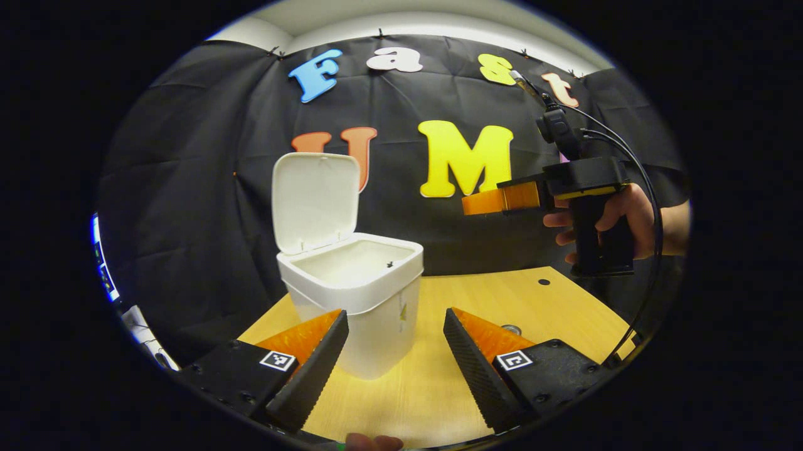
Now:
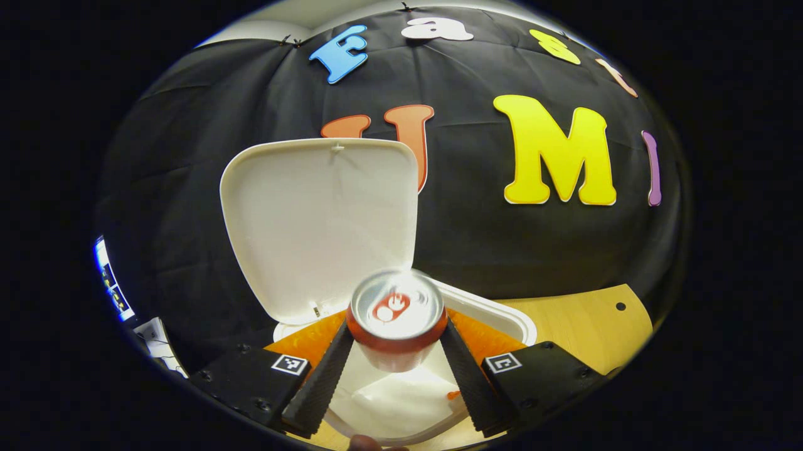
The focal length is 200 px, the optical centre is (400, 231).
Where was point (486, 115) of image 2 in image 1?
[412, 136]
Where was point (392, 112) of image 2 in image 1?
[347, 131]
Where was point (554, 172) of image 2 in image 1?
[458, 175]
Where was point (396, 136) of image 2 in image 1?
[348, 150]
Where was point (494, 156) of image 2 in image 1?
[413, 165]
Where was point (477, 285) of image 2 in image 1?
hidden
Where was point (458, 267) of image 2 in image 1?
hidden
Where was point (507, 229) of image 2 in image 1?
[422, 215]
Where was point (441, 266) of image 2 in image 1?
hidden
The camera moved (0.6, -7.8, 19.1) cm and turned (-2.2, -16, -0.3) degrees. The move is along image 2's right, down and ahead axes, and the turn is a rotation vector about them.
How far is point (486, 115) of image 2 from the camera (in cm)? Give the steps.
Match in image 1: (412, 136)
Lens distortion: too large to triangulate
Depth ≈ 34.8 cm
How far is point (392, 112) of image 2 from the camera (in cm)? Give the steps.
Match in image 1: (347, 131)
Lens distortion: too large to triangulate
Depth ≈ 40.4 cm
